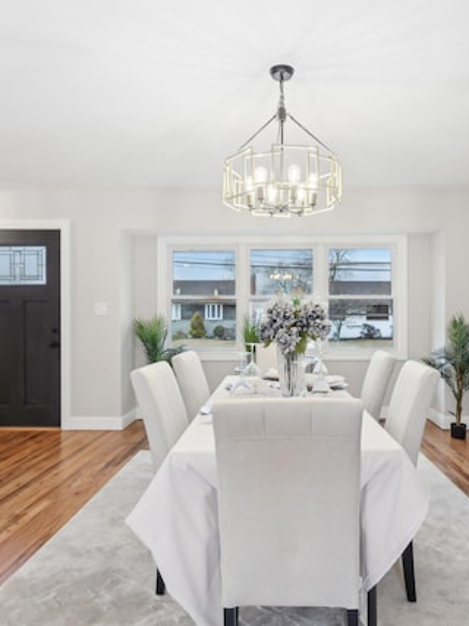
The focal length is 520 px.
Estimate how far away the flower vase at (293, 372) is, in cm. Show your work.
Endpoints: (291, 352), (291, 397)
True span ~ 22.0 cm
Span in pixels = 397 - 352 = 45 px
Depth = focal length * true span / span in pixels = 520 * 22.0 / 45 = 254.2 cm
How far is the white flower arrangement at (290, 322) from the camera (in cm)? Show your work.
Endpoints: (260, 326), (331, 326)
True span ~ 33.9 cm
Span in pixels = 331 - 260 = 71 px
Depth = focal length * true span / span in pixels = 520 * 33.9 / 71 = 248.3 cm
